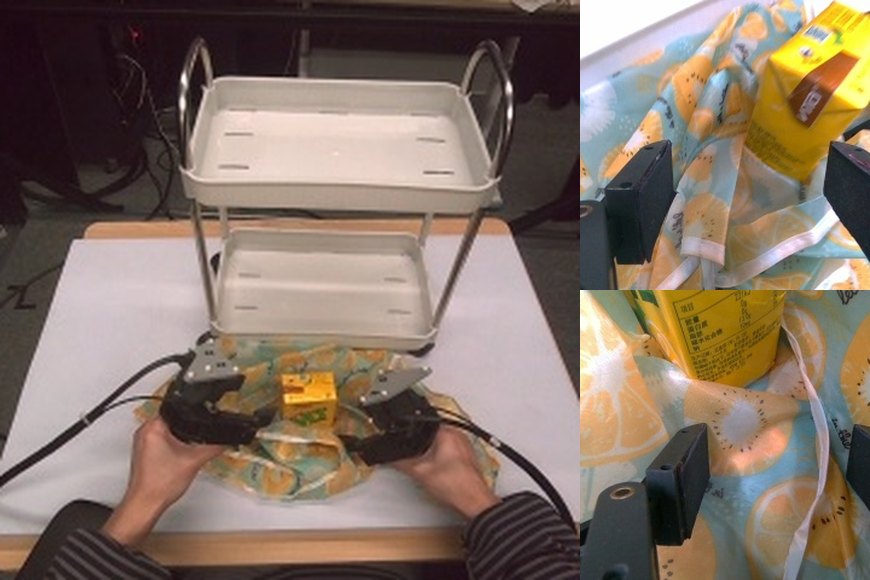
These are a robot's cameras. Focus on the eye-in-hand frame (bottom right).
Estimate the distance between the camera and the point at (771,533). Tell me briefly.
Looks like 106 mm.
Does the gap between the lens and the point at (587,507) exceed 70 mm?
yes
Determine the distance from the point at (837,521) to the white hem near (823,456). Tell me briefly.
Approximately 27 mm.
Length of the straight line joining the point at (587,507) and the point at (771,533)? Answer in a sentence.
It comes to 70 mm.
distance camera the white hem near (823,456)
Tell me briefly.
Roughly 105 mm from the viewpoint.
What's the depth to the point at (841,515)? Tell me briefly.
Maybe 101 mm.
